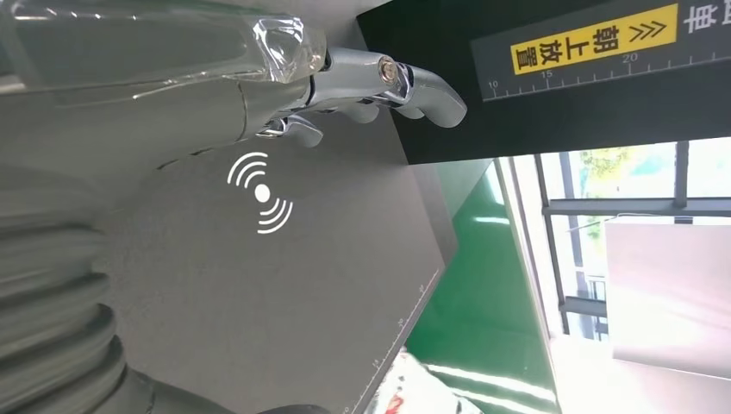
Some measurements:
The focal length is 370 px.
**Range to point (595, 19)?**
19.1 centimeters

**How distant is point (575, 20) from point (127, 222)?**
23.6 centimeters

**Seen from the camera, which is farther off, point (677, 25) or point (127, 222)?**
point (677, 25)

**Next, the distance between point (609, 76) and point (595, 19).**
3.1 centimeters

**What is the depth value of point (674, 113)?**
19.4 centimeters

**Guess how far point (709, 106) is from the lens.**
18.5 centimeters

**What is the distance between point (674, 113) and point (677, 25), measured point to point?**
4.4 centimeters

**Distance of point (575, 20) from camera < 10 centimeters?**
no

